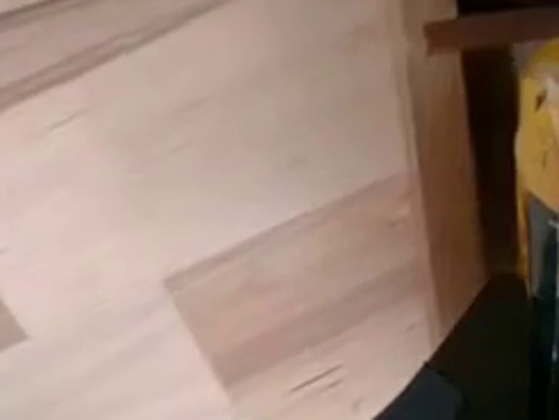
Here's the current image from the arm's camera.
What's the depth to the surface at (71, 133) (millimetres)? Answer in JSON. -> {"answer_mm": 155}
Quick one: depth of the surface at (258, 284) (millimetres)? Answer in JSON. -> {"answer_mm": 161}
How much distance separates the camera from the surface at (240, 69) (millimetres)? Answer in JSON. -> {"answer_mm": 149}
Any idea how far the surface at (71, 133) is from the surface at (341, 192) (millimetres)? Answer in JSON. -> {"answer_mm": 53}
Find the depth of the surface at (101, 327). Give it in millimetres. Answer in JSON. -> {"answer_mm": 166}
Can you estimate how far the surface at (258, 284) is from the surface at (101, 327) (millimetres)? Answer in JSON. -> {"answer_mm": 33}
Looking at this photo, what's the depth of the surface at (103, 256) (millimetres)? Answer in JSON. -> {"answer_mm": 162}
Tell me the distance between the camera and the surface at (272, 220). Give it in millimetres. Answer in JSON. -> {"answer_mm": 157}
